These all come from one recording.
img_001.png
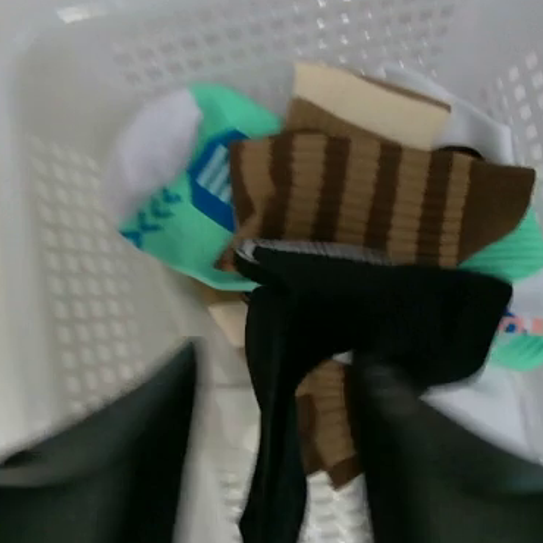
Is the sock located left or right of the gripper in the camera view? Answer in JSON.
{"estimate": "left"}
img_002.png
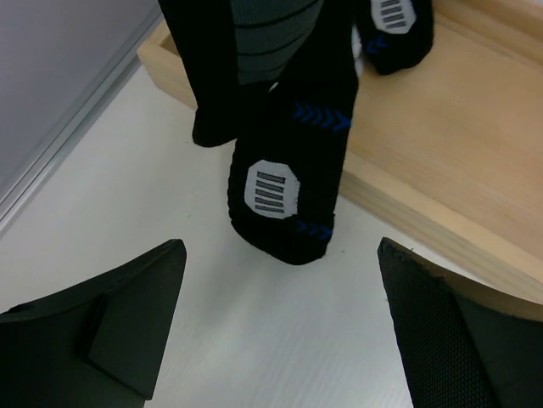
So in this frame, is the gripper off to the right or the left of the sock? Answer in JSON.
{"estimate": "left"}
